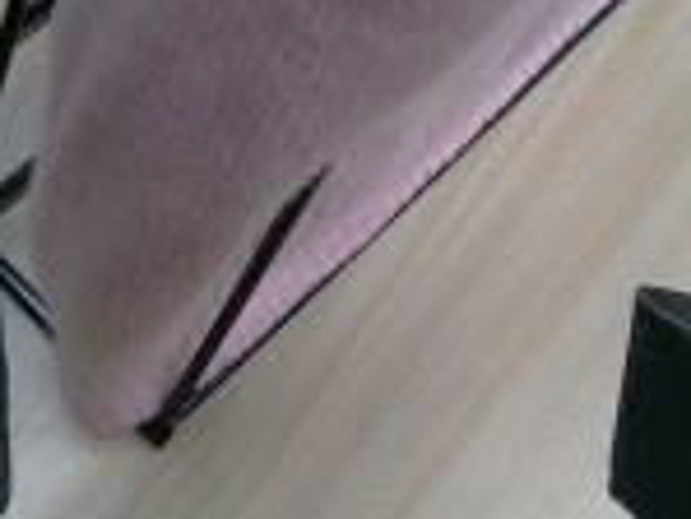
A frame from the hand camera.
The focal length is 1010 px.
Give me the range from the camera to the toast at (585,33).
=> no toast visible
How far does the camera sit from the spot at pixel (419,345)?
=> 22.2 cm
